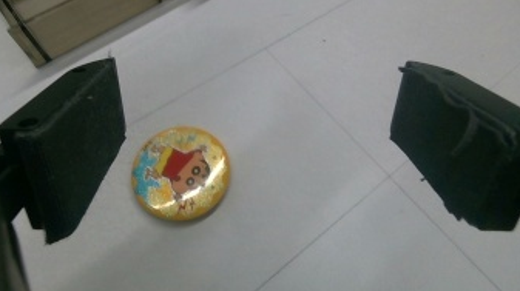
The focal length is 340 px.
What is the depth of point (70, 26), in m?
0.172
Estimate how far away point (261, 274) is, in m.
0.133
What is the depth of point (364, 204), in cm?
14.8
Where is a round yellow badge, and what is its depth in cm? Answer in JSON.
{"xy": [179, 173], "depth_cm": 14.7}
